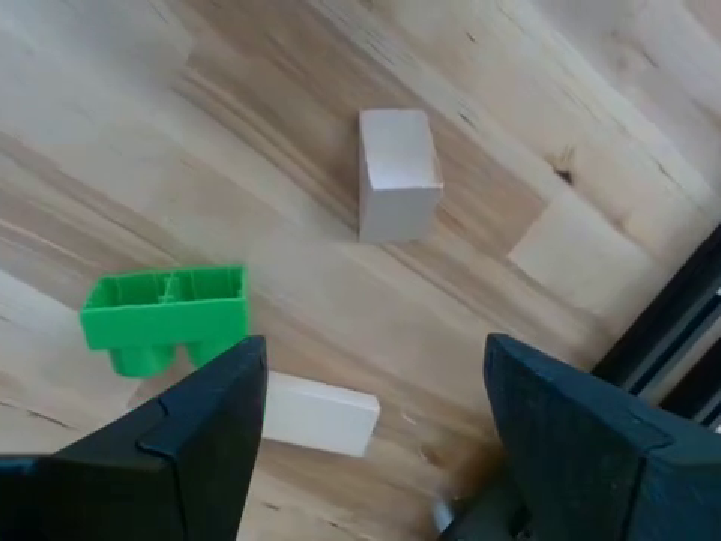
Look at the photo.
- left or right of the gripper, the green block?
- Left.
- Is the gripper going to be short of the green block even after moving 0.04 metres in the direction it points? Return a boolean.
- True
